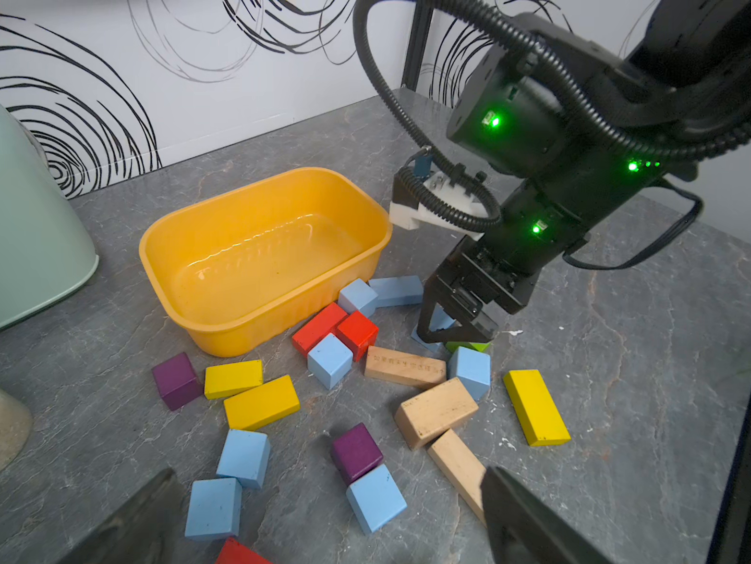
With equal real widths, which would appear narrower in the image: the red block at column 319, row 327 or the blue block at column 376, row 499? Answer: the red block
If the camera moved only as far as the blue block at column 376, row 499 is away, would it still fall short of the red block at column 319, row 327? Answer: yes
